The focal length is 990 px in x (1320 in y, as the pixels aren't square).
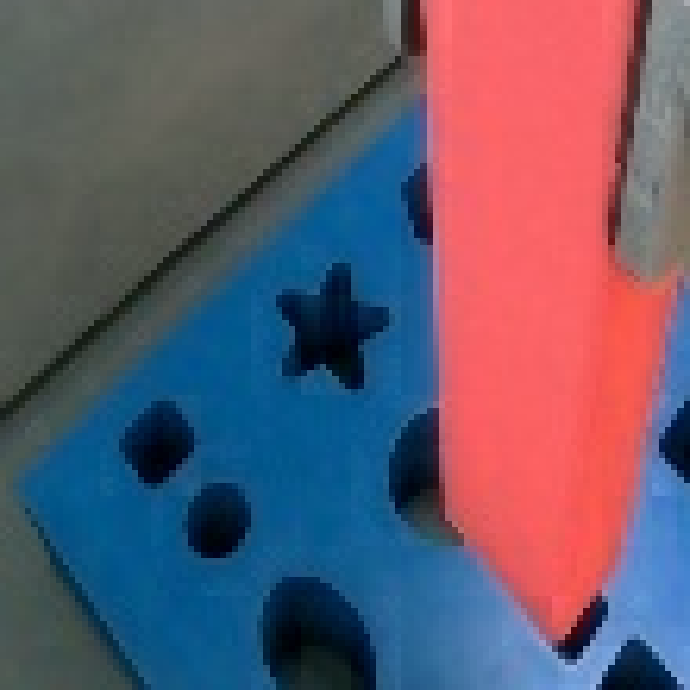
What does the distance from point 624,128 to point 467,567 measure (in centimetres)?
22.9

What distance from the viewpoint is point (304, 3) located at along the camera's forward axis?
47.7 cm

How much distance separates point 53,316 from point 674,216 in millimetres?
346

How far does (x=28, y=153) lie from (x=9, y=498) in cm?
10.5

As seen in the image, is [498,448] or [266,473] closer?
[498,448]

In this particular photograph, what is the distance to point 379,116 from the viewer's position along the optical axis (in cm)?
49.6

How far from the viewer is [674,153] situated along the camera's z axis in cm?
11.9

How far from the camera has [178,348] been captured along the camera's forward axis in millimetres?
382

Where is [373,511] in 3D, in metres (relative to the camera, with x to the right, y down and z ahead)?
(0.011, 0.044, 0.351)

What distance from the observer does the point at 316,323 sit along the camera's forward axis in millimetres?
403

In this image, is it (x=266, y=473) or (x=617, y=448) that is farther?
(x=266, y=473)

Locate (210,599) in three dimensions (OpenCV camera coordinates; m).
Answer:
(-0.044, 0.064, 0.341)

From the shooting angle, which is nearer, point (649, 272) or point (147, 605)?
point (649, 272)

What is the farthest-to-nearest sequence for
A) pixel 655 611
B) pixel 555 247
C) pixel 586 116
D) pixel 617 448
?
pixel 655 611, pixel 617 448, pixel 555 247, pixel 586 116

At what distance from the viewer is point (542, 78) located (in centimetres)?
13.2

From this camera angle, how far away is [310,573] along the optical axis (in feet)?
1.124

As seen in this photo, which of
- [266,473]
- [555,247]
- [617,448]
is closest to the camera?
[555,247]

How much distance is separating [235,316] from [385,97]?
15.5 cm

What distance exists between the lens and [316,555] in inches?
13.60

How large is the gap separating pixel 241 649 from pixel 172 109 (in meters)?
0.196

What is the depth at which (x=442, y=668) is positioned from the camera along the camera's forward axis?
327 millimetres

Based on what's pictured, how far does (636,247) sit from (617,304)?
0.020 meters

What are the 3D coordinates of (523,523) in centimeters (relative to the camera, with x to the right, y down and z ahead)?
(3.9, 2.9, 21.1)
